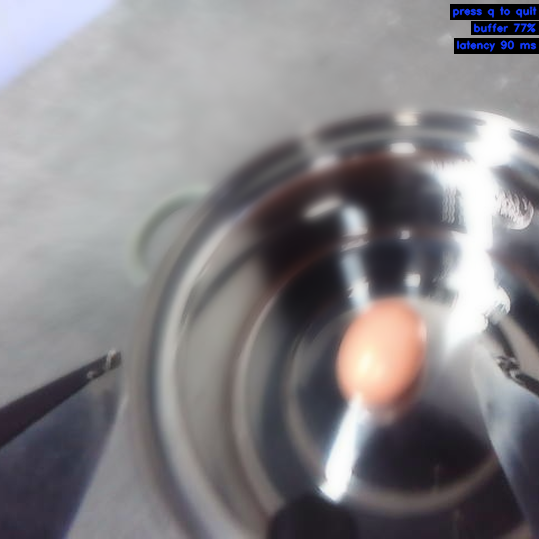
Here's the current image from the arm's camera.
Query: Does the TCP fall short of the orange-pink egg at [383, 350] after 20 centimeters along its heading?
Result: No.
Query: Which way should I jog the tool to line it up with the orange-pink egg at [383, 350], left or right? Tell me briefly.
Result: right
